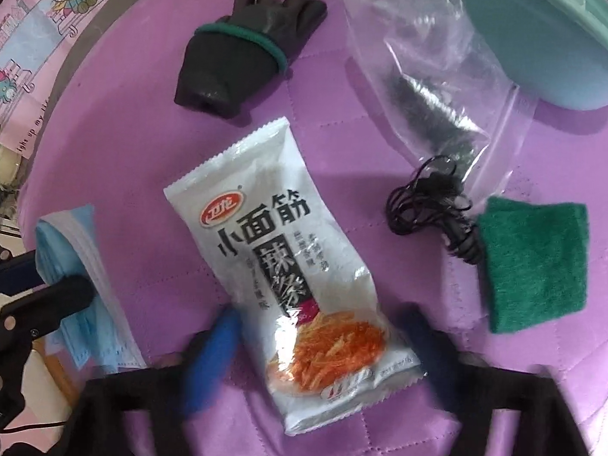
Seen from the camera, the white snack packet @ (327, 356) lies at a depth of 10 cm.
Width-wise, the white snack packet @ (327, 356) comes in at 5 cm.
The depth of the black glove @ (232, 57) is 10 cm.
